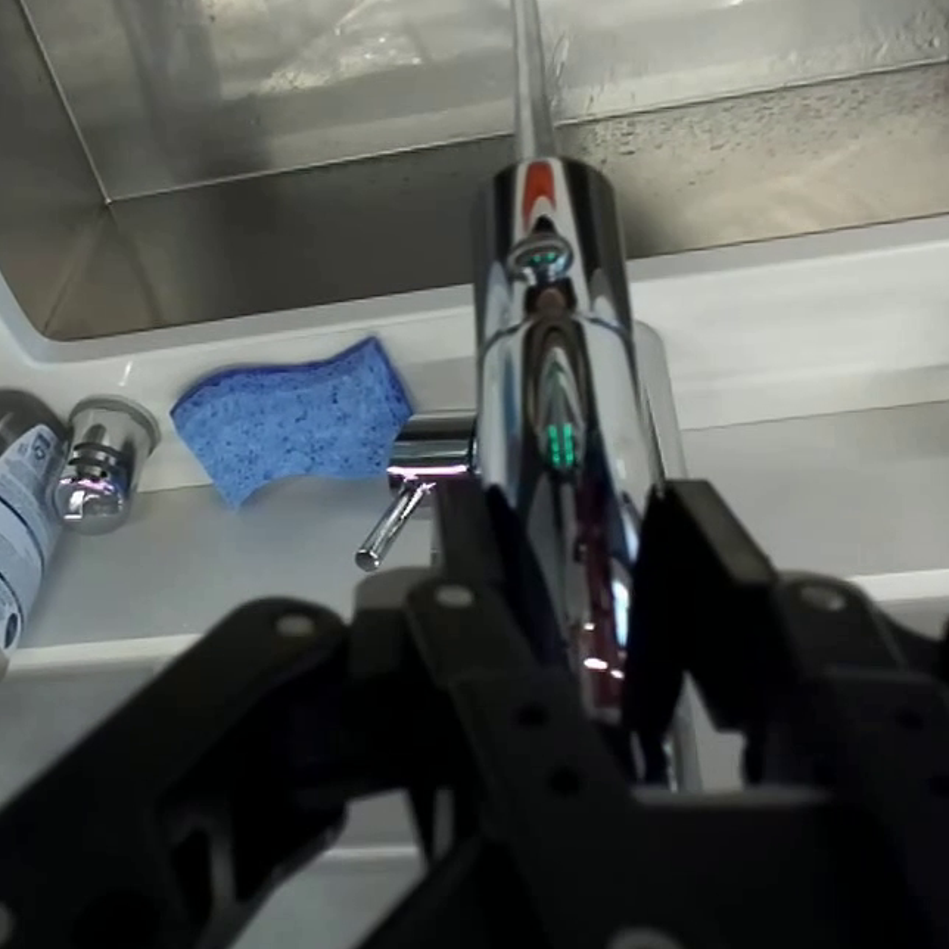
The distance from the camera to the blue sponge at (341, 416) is 0.522 m.
